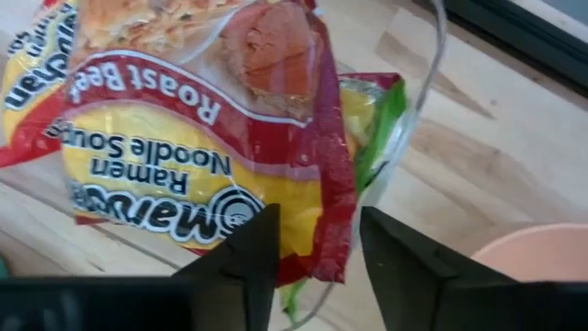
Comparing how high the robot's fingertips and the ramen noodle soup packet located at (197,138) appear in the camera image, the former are lower.
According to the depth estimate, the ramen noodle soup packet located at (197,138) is 0.11 metres from the camera.
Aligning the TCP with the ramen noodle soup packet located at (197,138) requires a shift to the left.
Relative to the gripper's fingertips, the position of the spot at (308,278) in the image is lower.
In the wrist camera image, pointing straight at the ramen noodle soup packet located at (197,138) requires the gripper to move up.
